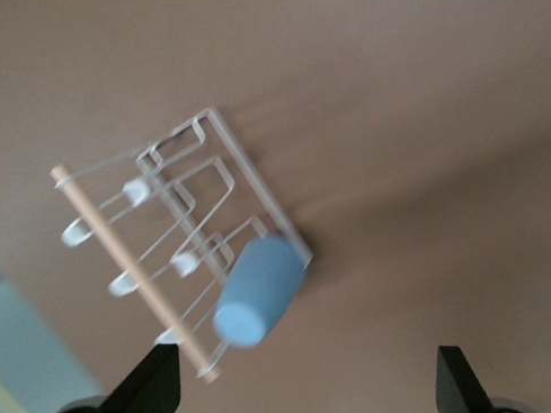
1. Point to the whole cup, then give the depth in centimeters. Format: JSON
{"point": [258, 290], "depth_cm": 45.2}
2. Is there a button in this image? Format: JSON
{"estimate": false}
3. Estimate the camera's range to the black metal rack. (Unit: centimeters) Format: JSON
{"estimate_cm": null}
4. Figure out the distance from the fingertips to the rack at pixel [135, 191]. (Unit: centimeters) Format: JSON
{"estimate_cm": 29.3}
